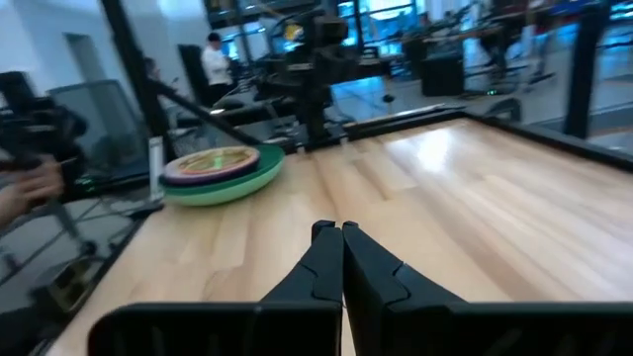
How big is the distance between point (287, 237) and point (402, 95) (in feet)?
16.012

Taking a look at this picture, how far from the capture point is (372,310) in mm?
70

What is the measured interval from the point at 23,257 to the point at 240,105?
0.880m

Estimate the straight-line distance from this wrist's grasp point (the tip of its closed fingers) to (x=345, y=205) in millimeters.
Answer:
389

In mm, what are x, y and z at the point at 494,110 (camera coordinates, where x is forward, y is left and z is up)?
(721, -407, 157)

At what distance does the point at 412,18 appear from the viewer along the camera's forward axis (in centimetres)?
470.3

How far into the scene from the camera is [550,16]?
3.878m

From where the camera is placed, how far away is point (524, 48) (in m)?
4.143

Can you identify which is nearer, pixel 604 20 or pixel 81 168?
pixel 81 168

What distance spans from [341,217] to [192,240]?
0.225 meters

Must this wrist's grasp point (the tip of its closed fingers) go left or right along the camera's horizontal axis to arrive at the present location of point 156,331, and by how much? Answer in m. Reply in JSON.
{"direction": "left", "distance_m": 0.028}

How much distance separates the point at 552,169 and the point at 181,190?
1.941 feet

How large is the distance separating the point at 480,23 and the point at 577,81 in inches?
111.90

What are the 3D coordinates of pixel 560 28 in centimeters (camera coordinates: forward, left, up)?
(388.1, -300.5, 185.0)

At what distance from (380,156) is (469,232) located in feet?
1.018

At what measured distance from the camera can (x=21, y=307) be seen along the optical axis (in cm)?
38.2

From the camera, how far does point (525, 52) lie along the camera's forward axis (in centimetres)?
415.0

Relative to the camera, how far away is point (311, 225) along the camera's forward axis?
457 millimetres

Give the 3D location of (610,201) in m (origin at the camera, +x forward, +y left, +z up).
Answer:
(0.381, -0.355, -0.025)

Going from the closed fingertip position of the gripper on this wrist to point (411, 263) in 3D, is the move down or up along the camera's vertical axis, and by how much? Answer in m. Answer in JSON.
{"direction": "down", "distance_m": 0.071}

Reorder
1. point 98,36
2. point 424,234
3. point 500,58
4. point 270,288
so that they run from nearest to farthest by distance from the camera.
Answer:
point 270,288 → point 424,234 → point 98,36 → point 500,58

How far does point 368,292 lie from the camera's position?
0.072 m

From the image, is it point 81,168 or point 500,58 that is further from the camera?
point 500,58

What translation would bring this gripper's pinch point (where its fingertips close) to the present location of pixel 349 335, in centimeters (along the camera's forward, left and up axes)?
(16.6, -2.0, -11.5)

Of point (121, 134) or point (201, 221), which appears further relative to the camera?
point (121, 134)

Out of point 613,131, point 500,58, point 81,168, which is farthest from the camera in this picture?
point 500,58

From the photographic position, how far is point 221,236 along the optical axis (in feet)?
1.557
